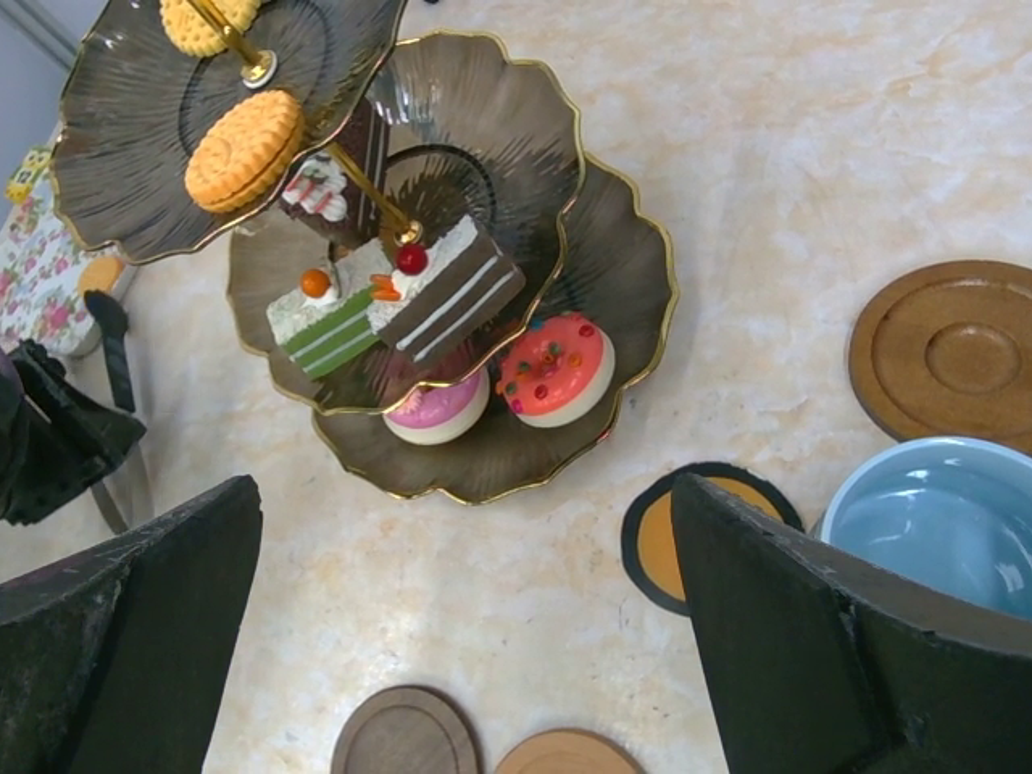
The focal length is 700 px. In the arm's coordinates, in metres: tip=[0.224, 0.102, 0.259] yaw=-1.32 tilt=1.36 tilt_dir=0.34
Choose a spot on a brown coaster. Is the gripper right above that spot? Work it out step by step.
Brown coaster: at (979, 347)
Spot straight below the gripper: (654, 642)
Offset right in the picture ≈ 0.179 m
Offset up in the picture ≈ 0.130 m
Picture right, in the arm's axes = (cos(yaw), sin(yaw)) = (cos(-1.32), sin(-1.32)) = (0.248, -0.969)
Picture up, in the arm's axes = (-sin(yaw), cos(yaw)) = (0.969, 0.248)
Move = offset right · picture right + offset up · picture up = 0.179 · (0.248, -0.969) + 0.130 · (0.969, 0.248) = (0.170, -0.141) m
Goal = tip + move = (0.224, 0.102) + (0.170, -0.141) = (0.394, -0.039) m
Distance to move = √(0.170² + (-0.141)²) = 0.221 m
Lined up (within 0.02 m)? 0.221 ≥ 0.02, so no
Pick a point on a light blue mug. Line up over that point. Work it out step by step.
Light blue mug: at (952, 511)
Spot straight below the gripper: (654, 642)
Offset right in the picture ≈ 0.145 m
Offset up in the picture ≈ 0.049 m
Picture right, in the arm's axes = (cos(yaw), sin(yaw)) = (cos(-1.32), sin(-1.32)) = (0.248, -0.969)
Picture up, in the arm's axes = (-sin(yaw), cos(yaw)) = (0.969, 0.248)
Move = offset right · picture right + offset up · picture up = 0.145 · (0.248, -0.969) + 0.049 · (0.969, 0.248) = (0.083, -0.128) m
Goal = tip + move = (0.224, 0.102) + (0.083, -0.128) = (0.307, -0.026) m
Distance to move = √(0.083² + (-0.128)²) = 0.153 m
Already lined up (within 0.02 m)? 0.153 ≥ 0.02, so no
